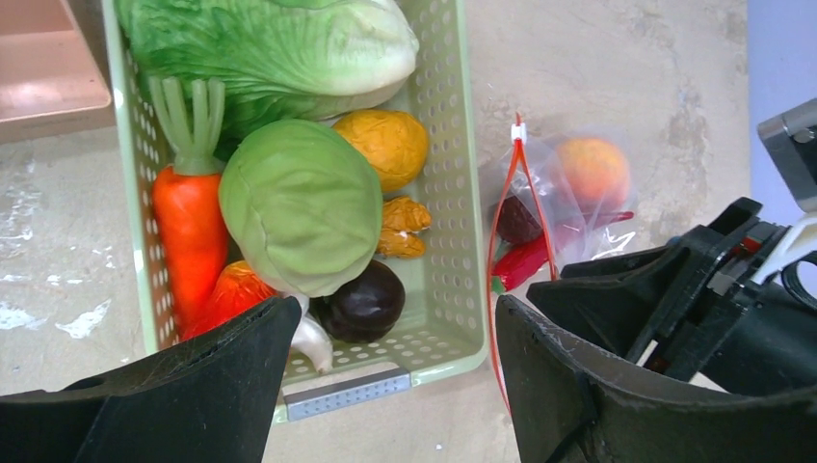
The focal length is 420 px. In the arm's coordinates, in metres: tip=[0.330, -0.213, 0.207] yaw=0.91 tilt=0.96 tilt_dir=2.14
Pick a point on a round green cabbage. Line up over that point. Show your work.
Round green cabbage: at (299, 190)
Going straight down, the gripper lands at: (332, 286)
Offset right in the picture ≈ -0.022 m
Offset up in the picture ≈ 0.046 m
Picture right, in the arm's axes = (cos(yaw), sin(yaw)) = (cos(0.91), sin(0.91)) = (0.614, 0.790)
Picture up, in the arm's axes = (-sin(yaw), cos(yaw)) = (-0.790, 0.614)
Move = offset right × picture right + offset up × picture up = -0.022 × (0.614, 0.790) + 0.046 × (-0.790, 0.614) = (-0.050, 0.011) m
Goal = tip + move = (0.330, -0.213) + (-0.050, 0.011) = (0.280, -0.202) m
Distance to move = √((-0.050)² + 0.011²) = 0.051 m
Lined up before the move (within 0.02 m)? 0.051 ≥ 0.02, so no
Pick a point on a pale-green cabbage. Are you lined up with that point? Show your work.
Pale-green cabbage: at (310, 60)
Going straight down, the gripper lands at: (332, 286)
Offset right in the picture ≈ -0.009 m
Offset up in the picture ≈ 0.130 m
Picture right, in the arm's axes = (cos(yaw), sin(yaw)) = (cos(0.91), sin(0.91)) = (0.614, 0.790)
Picture up, in the arm's axes = (-sin(yaw), cos(yaw)) = (-0.790, 0.614)
Move = offset right × picture right + offset up × picture up = -0.009 × (0.614, 0.790) + 0.130 × (-0.790, 0.614) = (-0.108, 0.073) m
Goal = tip + move = (0.330, -0.213) + (-0.108, 0.073) = (0.222, -0.140) m
Distance to move = √((-0.108)² + 0.073²) = 0.130 m
Lined up (within 0.02 m)? 0.130 ≥ 0.02, so no
